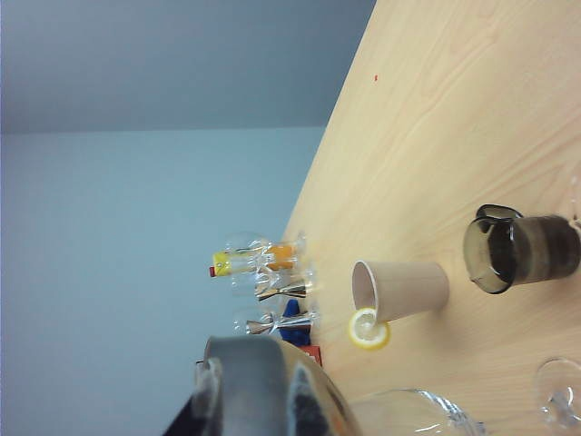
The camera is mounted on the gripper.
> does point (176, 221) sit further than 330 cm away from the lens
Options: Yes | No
No
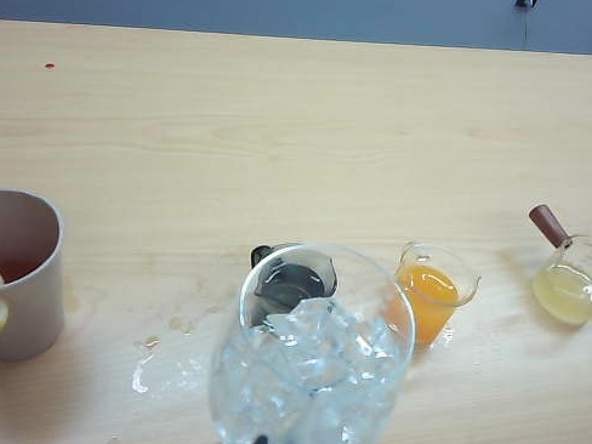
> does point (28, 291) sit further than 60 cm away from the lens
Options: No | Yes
No
